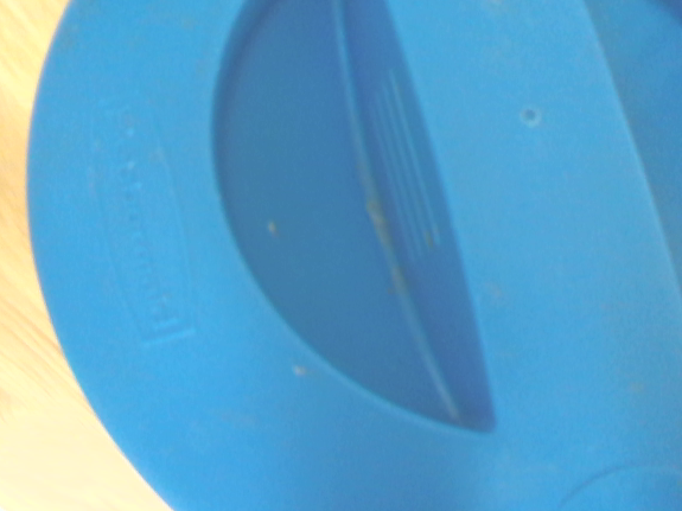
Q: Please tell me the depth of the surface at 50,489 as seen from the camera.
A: 40.2 centimeters
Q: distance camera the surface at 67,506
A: 41.0 centimeters
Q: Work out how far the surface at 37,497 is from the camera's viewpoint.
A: 40.1 centimeters
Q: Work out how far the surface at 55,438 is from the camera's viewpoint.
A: 39.1 centimeters
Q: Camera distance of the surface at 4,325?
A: 35.7 centimeters
